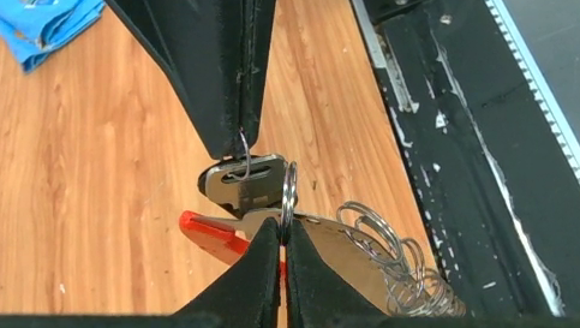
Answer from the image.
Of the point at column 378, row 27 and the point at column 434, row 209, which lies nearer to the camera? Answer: Closer: the point at column 434, row 209
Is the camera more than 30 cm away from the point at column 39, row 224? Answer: Yes
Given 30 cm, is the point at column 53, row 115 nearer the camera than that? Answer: No
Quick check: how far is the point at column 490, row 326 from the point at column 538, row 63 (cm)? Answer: Somewhere around 46.7 cm.
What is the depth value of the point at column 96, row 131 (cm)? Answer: 58.4 cm.
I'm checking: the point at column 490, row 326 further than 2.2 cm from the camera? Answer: Yes
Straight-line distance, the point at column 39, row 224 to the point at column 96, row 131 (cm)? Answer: Somewhere around 11.8 cm.
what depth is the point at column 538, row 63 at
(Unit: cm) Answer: I'd estimate 44.4 cm.
